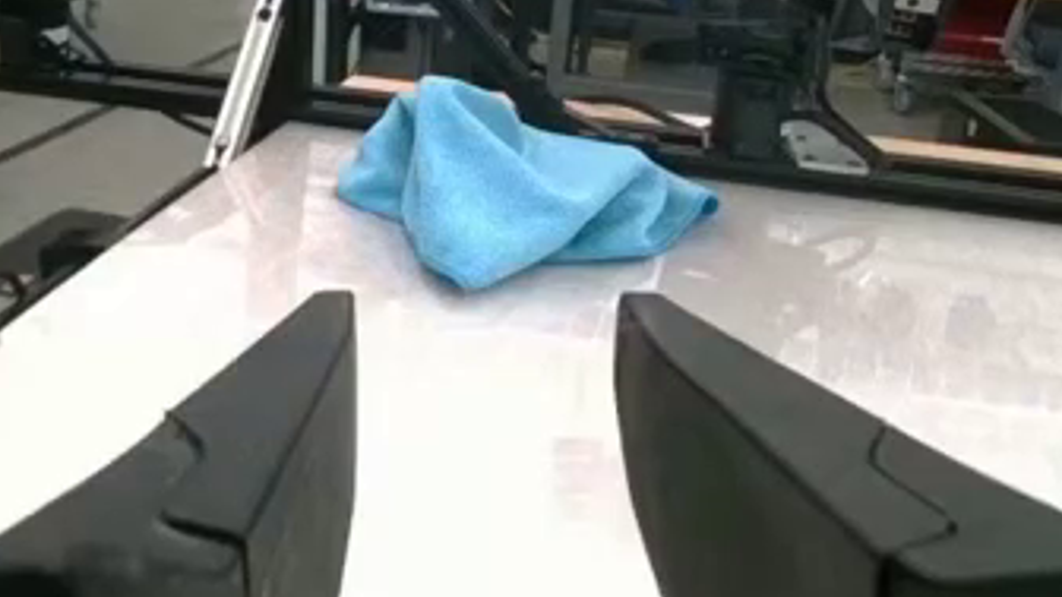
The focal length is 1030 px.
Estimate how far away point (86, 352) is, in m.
0.469
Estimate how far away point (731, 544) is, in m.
0.076
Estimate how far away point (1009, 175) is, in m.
0.747
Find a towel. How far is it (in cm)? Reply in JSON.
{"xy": [510, 197], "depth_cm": 58.3}
